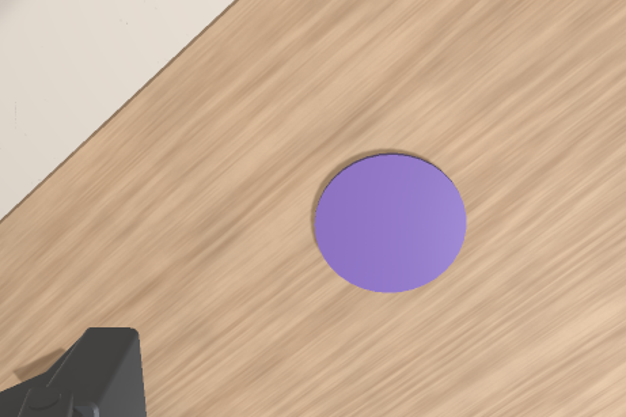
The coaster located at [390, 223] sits 11.8 inches from the gripper's fingertips.
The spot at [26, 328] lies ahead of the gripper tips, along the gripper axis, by 11.5 inches.
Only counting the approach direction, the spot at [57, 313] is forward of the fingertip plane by 11.5 inches.
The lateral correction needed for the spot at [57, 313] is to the left.
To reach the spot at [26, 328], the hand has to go left.
